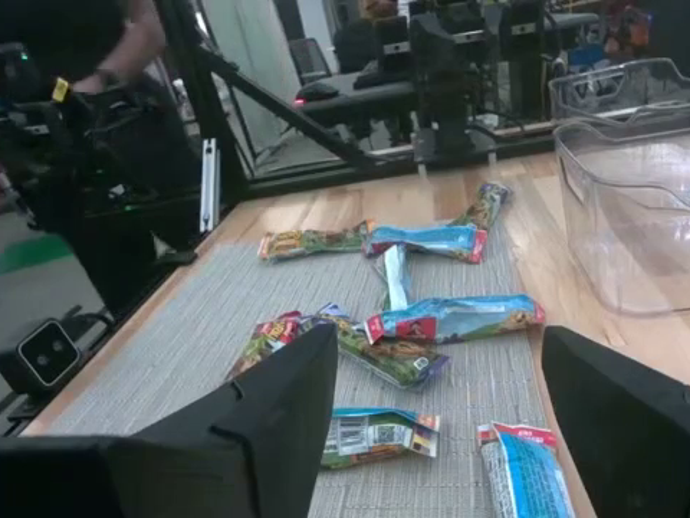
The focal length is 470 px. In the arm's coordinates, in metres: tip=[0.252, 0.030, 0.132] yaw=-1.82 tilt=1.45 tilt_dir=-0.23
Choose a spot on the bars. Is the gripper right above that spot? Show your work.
Bars: pixel (446, 317)
Spot straight below the gripper: below the picture
Offset right in the picture: about 0.007 m
Offset up in the picture: about 0.192 m
Picture right, in the arm's axes = (cos(yaw), sin(yaw)) = (cos(-1.82), sin(-1.82)) = (-0.247, -0.969)
Picture up, in the arm's axes = (-sin(yaw), cos(yaw)) = (0.969, -0.247)
Move = offset right * picture right + offset up * picture up = 0.007 * (-0.247, -0.969) + 0.192 * (0.969, -0.247) = (0.184, -0.054) m
New position = tip + move = (0.252, 0.030) + (0.184, -0.054) = (0.436, -0.024) m
Length of the move = sqrt(0.184^2 + (-0.054)^2) = 0.192 m
Lined up (within 0.02 m)? 0.192 >= 0.02, so no
